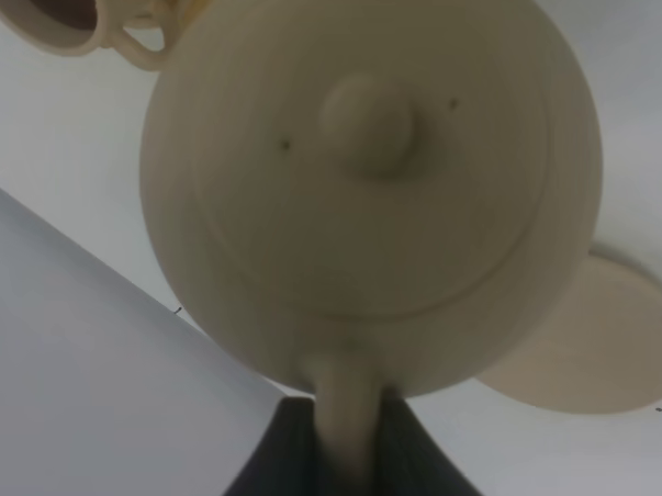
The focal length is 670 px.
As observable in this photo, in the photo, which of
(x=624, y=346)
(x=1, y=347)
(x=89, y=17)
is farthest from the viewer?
(x=1, y=347)

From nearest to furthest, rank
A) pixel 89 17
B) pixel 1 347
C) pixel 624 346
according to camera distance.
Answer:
pixel 89 17 < pixel 624 346 < pixel 1 347

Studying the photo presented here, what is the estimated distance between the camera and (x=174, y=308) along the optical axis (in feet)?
1.275

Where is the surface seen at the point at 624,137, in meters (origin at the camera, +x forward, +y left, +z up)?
(0.240, -0.104, 0.039)

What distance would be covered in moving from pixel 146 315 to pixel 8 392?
0.084 m

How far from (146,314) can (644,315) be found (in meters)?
0.261

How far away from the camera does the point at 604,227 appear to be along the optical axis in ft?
0.858

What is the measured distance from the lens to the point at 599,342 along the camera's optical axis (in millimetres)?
276

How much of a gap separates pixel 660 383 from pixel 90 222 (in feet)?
0.937

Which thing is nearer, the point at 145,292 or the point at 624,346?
the point at 624,346

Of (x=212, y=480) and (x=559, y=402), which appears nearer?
(x=559, y=402)

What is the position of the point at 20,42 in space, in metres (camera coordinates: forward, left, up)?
(0.295, 0.137, 0.091)

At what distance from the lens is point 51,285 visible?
376 millimetres

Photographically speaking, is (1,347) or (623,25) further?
(1,347)

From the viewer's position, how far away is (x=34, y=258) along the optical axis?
374 millimetres

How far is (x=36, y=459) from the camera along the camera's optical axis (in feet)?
1.233

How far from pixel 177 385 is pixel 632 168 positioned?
27.3 centimetres

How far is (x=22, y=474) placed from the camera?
0.374m

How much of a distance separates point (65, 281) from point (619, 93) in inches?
11.69

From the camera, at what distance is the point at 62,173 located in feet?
1.123

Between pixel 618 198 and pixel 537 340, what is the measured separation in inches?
2.78

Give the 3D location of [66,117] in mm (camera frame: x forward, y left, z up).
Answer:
(314, 124, 61)

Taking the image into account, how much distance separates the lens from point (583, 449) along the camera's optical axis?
1.080ft
